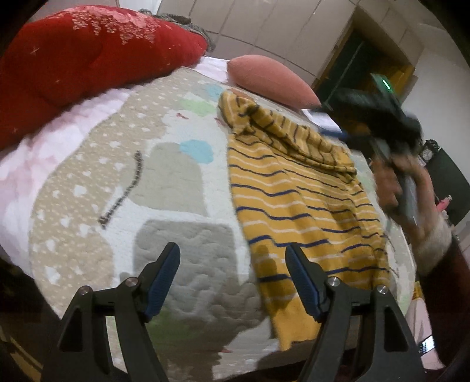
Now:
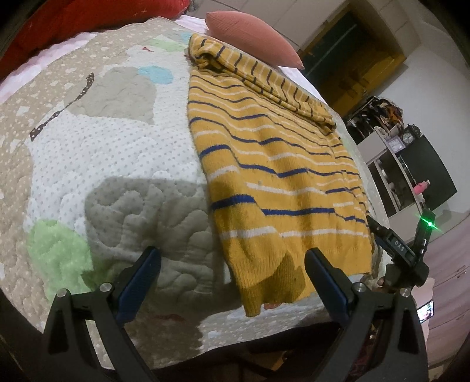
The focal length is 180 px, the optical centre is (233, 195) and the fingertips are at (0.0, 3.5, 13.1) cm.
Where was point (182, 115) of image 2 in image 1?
[228, 201]
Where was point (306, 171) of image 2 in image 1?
[327, 241]
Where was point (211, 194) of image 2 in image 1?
[258, 272]
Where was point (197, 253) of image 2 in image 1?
[250, 312]
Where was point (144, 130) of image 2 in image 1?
[202, 223]
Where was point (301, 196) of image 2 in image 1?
[322, 262]
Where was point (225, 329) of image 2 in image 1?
[260, 359]
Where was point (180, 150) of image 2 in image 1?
[233, 239]
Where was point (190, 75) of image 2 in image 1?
[226, 147]
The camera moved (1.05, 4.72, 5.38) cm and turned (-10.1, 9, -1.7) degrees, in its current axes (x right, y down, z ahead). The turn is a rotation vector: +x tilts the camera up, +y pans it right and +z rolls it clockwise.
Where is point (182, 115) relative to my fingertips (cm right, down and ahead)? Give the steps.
Match in image 1: (228, 201)
Lens distortion: too large to triangulate
Depth by eye ≈ 16.2 cm
Right of the camera ≈ -5.1 cm
Down from the camera ≈ -8.1 cm
Offset = (right, down, depth) - fingertips = (-5.1, -8.1, 16.2) - (0.0, 3.5, 13.1) = (-5.1, -11.6, 3.1) cm
Between the fingers? no
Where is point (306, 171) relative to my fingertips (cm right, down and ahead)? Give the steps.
Match in image 1: (327, 241)
Lens distortion: too large to triangulate
Depth by eye ≈ 16.9 cm
Right of the camera ≈ 7.3 cm
Down from the camera ≈ -2.4 cm
Offset = (right, down, depth) - fingertips = (7.3, -2.4, 16.9) - (0.0, 3.5, 13.1) = (7.3, -5.9, 3.8) cm
Between the fingers? no
